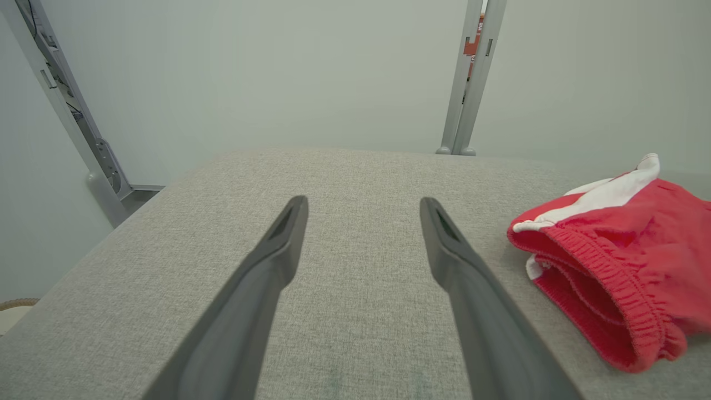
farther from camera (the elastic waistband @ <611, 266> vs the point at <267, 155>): The point at <267, 155>
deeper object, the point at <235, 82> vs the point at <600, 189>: The point at <235, 82>
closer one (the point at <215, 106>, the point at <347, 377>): The point at <347, 377>
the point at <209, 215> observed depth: 28.7 cm
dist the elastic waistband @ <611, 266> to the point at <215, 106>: 79.7 cm
